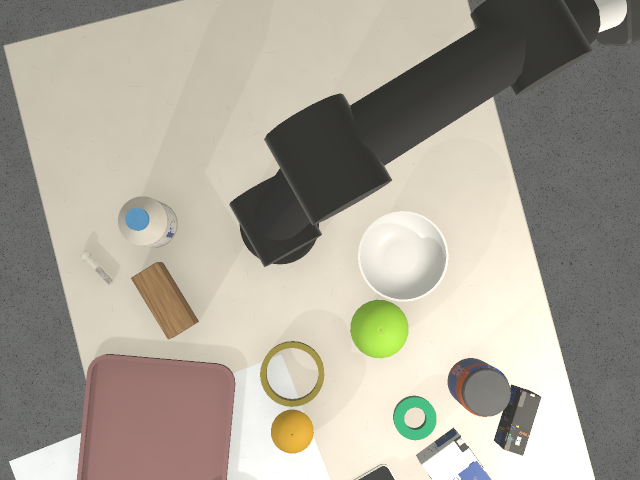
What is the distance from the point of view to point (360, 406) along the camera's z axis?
4.534 feet

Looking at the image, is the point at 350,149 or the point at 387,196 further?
the point at 387,196

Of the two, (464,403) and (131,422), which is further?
(131,422)

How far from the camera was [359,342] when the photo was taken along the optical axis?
1.324 m

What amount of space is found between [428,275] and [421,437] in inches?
9.20

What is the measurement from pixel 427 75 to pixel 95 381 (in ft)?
2.421

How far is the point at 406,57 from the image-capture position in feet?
4.597

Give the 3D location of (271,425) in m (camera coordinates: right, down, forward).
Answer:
(-0.071, 0.271, 1.380)

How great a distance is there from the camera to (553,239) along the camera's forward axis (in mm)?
2100

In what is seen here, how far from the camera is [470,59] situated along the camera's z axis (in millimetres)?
910

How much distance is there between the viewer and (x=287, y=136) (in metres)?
0.868

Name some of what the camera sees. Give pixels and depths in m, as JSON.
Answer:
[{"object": "bolt", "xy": [96, 267], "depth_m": 1.376}, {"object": "bowl", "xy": [403, 256], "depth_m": 1.386}]

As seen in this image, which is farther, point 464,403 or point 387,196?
point 387,196

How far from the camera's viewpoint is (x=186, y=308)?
134.3 cm

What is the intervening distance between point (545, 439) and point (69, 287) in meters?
0.732

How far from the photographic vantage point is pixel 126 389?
137.9 cm

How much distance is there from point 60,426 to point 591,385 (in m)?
1.176

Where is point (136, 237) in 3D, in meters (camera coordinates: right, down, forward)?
(-0.249, -0.003, 1.279)
